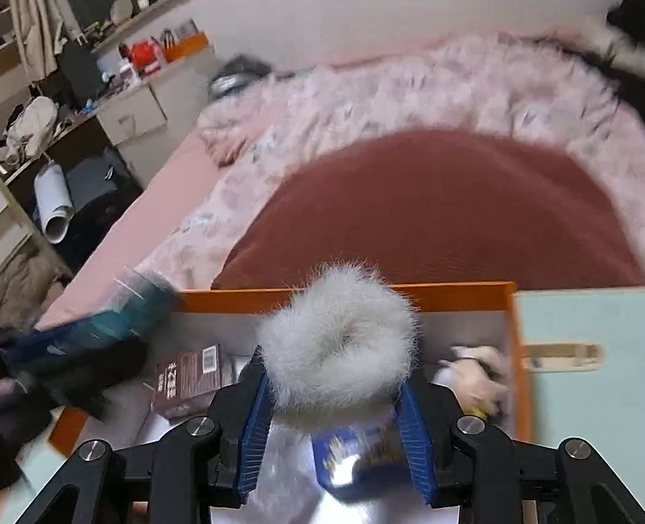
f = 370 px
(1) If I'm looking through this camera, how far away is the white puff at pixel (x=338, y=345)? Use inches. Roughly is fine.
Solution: Roughly 5 in.
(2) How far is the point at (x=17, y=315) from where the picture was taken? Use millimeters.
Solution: Maybe 1344 mm.
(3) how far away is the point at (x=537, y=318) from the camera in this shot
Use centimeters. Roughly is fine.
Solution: That's 20 cm.
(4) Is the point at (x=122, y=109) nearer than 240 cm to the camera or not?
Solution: Yes
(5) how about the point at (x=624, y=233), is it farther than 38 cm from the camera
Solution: No
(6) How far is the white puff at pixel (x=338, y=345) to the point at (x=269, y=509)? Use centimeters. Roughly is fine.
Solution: About 12 cm, straight-line.
